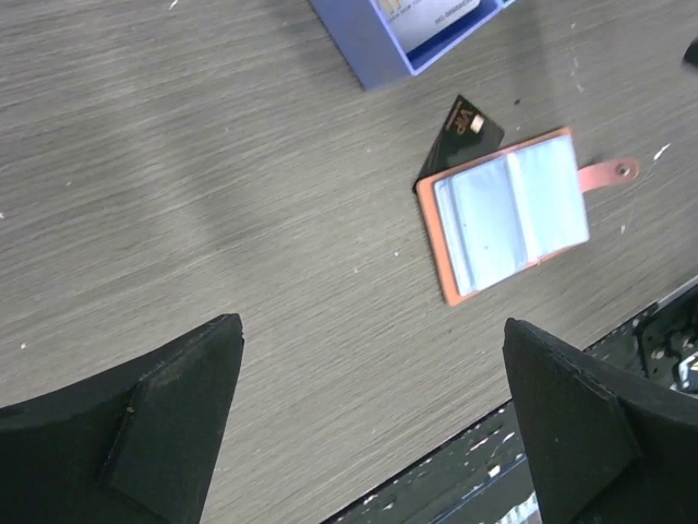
Which of the gripper's sides, right or left, faces the black card at (470,135) from the wrist camera's view?
Options: right | left
right
Sideways bump of the black card at (470,135) with the gripper: leading edge is right or left, camera view?
Options: left | right
right
